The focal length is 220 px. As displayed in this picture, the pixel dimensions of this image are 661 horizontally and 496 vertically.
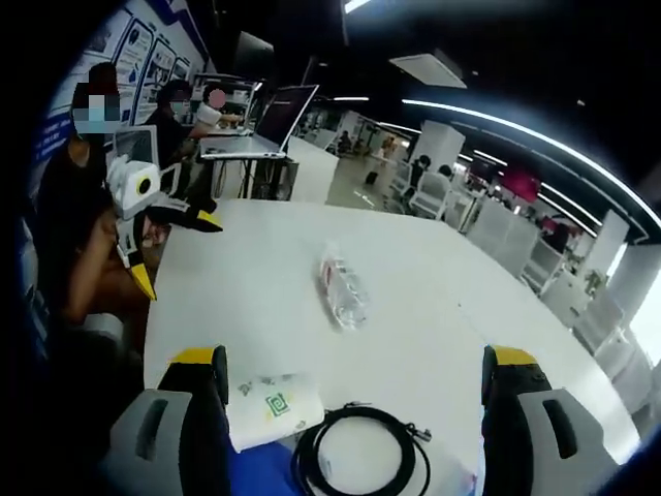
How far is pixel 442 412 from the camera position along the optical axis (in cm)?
22.6

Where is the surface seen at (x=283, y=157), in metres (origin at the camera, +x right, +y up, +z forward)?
(-0.212, 0.288, 0.602)

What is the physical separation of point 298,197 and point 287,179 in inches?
9.07

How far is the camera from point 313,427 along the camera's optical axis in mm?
161

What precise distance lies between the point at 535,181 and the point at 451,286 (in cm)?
326.7

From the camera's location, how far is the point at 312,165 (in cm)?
195.8

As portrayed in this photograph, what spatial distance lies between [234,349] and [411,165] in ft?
11.954

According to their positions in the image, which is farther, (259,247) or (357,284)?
(259,247)

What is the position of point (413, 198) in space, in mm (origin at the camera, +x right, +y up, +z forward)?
(880, 764, 3025)

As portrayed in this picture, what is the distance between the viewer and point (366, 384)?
0.247 meters

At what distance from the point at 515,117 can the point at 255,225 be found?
4.227m

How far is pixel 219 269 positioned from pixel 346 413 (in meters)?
0.303

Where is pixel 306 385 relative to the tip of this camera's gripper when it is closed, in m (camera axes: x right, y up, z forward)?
(-0.051, -0.060, 0.031)

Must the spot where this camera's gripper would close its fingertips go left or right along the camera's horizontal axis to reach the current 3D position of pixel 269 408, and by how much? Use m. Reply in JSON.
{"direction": "left", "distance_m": 0.075}

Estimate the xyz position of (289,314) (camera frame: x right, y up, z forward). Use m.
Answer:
(-0.095, -0.094, 0.310)

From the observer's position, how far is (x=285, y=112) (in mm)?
606

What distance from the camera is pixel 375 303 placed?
397mm

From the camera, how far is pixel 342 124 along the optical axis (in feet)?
15.944

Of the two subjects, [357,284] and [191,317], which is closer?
[191,317]

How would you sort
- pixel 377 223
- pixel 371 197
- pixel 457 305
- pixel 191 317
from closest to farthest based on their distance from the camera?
pixel 191 317 → pixel 457 305 → pixel 377 223 → pixel 371 197

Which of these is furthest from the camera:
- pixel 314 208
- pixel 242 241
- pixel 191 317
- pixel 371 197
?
pixel 371 197

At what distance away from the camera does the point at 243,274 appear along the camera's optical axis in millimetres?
343

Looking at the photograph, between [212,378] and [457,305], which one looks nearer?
[212,378]

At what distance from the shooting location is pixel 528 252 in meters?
1.136

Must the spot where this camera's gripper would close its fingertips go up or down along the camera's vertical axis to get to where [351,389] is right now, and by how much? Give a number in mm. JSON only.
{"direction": "down", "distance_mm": 117}

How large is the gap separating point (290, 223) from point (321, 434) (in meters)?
0.488

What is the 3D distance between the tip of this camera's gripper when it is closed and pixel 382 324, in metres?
0.238
